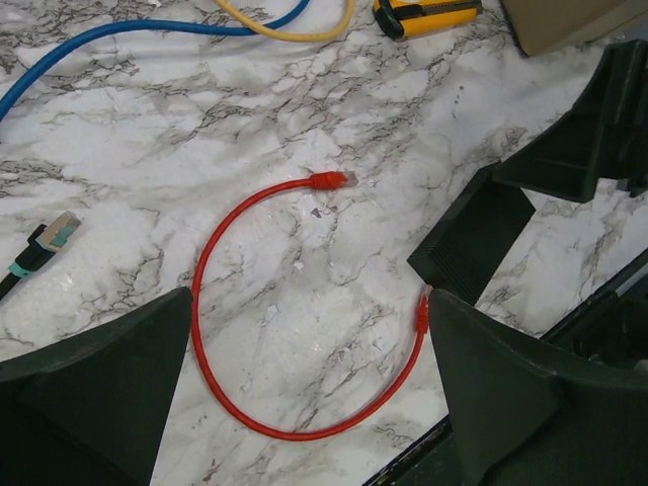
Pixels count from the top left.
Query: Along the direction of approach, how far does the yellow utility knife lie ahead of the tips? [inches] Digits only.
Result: 12.7
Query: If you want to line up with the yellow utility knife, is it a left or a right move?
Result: right
